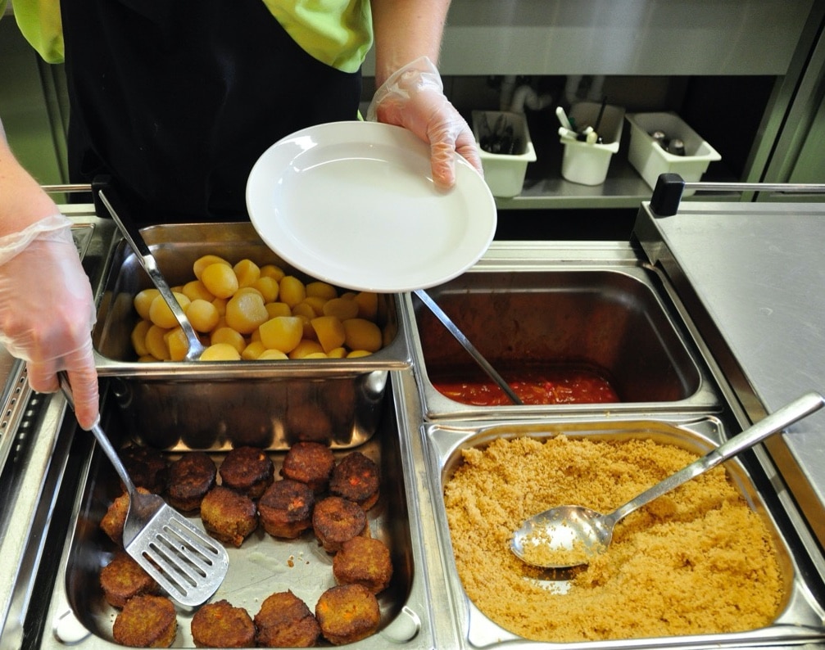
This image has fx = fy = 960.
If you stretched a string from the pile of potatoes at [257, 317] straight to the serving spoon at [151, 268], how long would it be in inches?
4.6 in
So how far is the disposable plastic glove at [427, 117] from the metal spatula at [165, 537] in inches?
18.7 in
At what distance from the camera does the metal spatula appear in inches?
32.5 in
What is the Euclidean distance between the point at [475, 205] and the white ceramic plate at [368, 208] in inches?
4.2 in
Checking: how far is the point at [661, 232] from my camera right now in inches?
41.1 in
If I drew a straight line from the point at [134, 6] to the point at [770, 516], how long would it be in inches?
29.4 in
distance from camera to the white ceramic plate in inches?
37.1 in
